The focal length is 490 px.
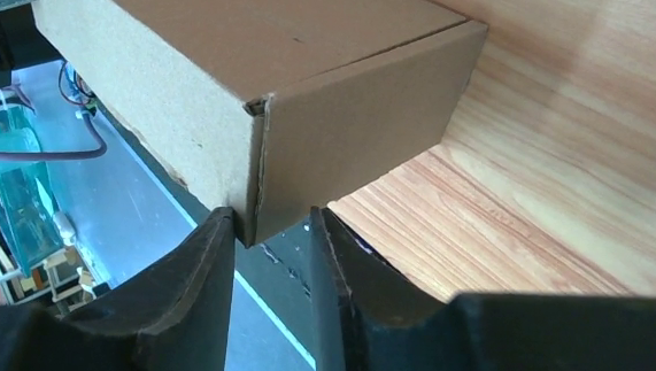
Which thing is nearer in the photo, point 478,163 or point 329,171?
point 329,171

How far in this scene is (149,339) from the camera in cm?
5.2

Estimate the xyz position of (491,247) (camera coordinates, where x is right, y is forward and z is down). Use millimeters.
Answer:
(61, 198, 23)

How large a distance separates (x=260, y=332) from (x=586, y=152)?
288 millimetres

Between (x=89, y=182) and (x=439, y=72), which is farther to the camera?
(x=89, y=182)

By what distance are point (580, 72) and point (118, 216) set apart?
53.6cm

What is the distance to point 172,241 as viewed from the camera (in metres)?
0.46

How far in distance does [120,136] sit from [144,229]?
4.35 inches

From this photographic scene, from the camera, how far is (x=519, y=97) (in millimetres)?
165

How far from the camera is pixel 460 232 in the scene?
206 mm

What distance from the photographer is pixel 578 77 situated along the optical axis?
15.0 cm

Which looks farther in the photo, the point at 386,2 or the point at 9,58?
the point at 9,58

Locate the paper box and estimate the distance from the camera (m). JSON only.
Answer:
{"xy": [249, 12], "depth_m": 0.150}

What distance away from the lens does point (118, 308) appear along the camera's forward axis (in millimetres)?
71

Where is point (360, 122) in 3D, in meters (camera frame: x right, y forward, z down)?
(0.009, 0.141, -0.018)

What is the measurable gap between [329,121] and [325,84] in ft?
0.04

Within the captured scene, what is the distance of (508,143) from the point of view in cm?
17.4

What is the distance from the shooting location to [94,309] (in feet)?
0.23
